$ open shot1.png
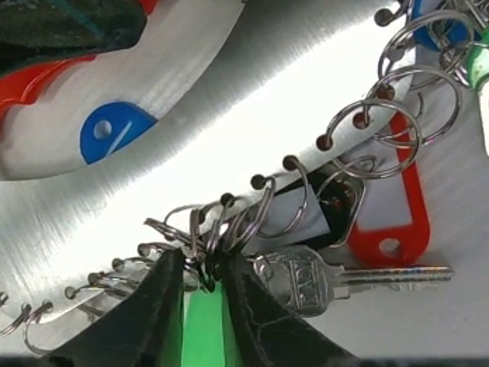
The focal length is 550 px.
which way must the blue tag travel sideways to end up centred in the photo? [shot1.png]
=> right
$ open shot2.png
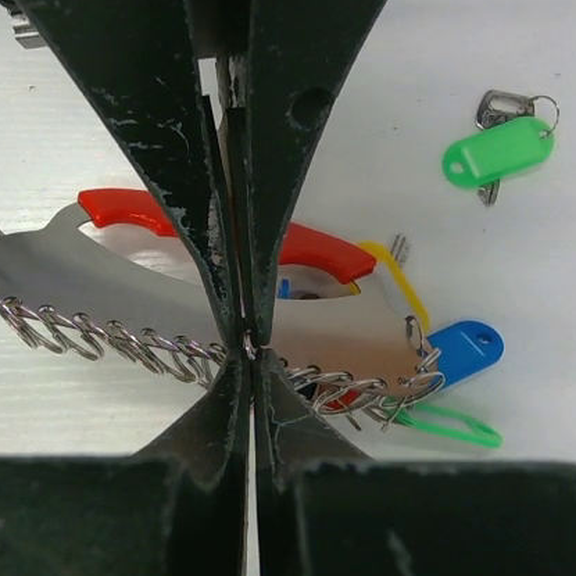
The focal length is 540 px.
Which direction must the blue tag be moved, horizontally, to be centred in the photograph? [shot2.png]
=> left
